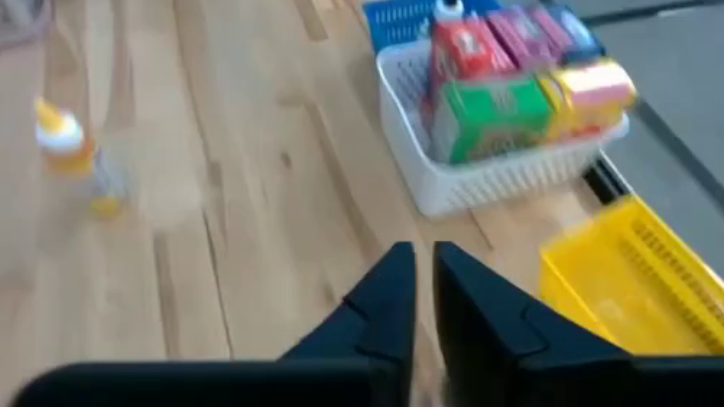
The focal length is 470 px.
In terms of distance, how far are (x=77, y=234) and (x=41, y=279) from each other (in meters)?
0.043

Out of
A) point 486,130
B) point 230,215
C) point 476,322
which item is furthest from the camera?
point 230,215

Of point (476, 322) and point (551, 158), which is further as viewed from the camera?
point (551, 158)

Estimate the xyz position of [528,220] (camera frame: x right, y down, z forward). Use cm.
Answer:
(15.5, 1.5, 43.1)

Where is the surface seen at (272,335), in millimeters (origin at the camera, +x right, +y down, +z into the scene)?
(-68, 101, 368)

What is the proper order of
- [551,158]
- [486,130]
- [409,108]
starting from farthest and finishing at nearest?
[409,108], [551,158], [486,130]

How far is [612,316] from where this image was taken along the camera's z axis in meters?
0.379

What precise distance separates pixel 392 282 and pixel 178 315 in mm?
334

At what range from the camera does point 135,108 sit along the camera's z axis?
1.595 feet

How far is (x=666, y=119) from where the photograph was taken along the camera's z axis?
166.2 cm

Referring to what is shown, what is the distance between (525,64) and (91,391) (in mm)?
378

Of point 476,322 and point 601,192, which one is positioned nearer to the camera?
point 476,322

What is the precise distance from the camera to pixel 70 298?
37.9 centimetres

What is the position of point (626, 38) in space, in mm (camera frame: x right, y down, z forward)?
(1125, -702, 1908)

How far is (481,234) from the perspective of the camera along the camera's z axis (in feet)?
1.381

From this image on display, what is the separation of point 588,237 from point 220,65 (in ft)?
1.359

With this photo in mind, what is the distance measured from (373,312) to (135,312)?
35.6 centimetres

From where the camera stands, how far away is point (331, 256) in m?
0.406

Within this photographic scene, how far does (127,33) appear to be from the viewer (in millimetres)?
549

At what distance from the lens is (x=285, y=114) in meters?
0.491

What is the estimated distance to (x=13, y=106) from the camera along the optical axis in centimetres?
48.1

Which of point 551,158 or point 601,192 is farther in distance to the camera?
point 601,192

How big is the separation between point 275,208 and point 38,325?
0.642 ft
